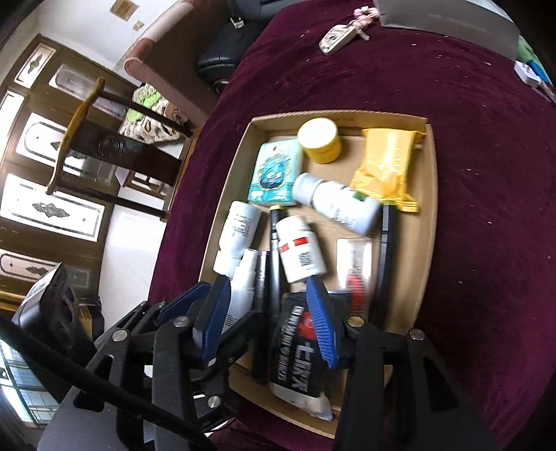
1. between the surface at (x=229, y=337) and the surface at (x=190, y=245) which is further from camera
The surface at (x=190, y=245).
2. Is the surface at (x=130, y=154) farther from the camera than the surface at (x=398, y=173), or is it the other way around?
The surface at (x=130, y=154).
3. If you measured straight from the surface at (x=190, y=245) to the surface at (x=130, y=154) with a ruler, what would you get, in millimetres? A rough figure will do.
Roughly 607 millimeters.
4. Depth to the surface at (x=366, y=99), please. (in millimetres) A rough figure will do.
Roughly 192 millimeters.
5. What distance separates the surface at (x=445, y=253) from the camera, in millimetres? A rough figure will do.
Roughly 132 millimeters.
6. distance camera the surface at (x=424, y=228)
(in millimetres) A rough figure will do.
Roughly 135 millimeters.
